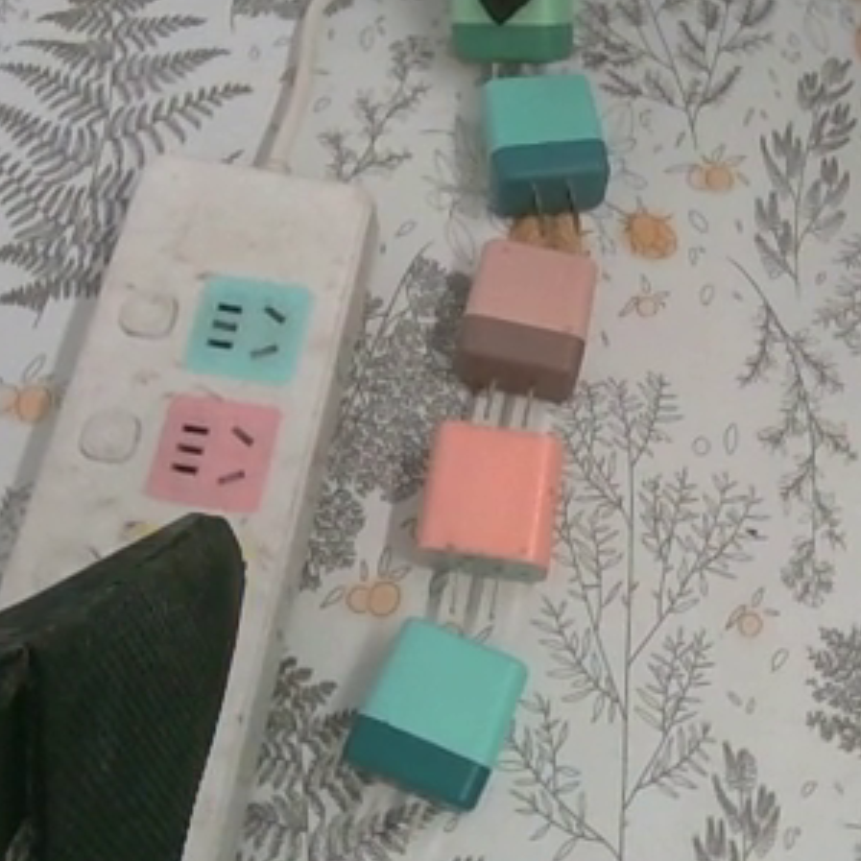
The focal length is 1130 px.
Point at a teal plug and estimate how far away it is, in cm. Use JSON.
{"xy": [433, 721], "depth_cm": 31.9}
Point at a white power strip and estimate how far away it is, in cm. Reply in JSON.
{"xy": [203, 398], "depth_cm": 34.5}
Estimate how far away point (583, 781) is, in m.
0.343
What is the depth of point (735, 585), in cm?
37.2
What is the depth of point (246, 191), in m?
0.374
